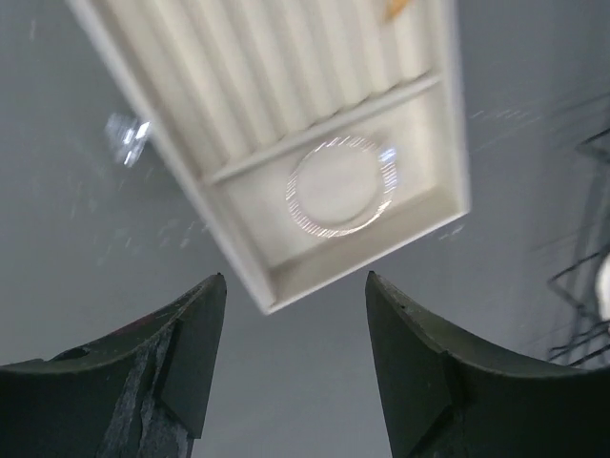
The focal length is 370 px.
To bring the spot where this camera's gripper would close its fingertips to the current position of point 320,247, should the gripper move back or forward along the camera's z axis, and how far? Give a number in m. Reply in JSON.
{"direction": "forward", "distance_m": 0.075}

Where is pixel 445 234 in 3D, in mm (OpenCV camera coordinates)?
(101, 1, 266)

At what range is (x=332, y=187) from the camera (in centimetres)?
21.2

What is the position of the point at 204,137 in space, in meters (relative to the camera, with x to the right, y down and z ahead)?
(-0.045, -0.042, 0.168)

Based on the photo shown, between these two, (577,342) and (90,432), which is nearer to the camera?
(90,432)

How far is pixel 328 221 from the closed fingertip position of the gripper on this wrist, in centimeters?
7.9

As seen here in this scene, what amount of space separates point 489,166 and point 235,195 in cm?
16.8

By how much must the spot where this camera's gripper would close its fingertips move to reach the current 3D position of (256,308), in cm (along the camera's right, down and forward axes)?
(-2.8, 3.0, 9.8)

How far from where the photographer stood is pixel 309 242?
0.23 meters

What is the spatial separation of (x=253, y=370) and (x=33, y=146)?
0.20 m

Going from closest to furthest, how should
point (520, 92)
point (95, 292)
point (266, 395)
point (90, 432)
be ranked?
point (90, 432) < point (95, 292) < point (520, 92) < point (266, 395)

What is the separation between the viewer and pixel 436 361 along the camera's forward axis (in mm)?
75

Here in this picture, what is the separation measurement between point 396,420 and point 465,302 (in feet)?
0.79

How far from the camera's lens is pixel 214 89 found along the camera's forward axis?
15.8 centimetres

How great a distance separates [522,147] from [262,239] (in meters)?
0.18

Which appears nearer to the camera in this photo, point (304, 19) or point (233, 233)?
point (304, 19)

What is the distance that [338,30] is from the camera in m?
0.16

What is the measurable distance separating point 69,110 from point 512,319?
0.38 metres

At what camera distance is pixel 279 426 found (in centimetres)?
32.3

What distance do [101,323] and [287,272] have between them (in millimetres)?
112

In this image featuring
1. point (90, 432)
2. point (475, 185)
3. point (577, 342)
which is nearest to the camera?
point (90, 432)

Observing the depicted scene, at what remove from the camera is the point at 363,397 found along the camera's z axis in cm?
34.0

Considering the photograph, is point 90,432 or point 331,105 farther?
point 331,105

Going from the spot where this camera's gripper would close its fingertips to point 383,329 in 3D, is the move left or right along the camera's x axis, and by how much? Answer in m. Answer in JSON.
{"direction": "right", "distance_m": 0.029}

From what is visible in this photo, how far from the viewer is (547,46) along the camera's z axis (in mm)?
214

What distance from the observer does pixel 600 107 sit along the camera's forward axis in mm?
250

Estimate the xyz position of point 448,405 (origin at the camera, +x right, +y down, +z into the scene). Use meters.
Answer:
(0.027, 0.032, 0.069)
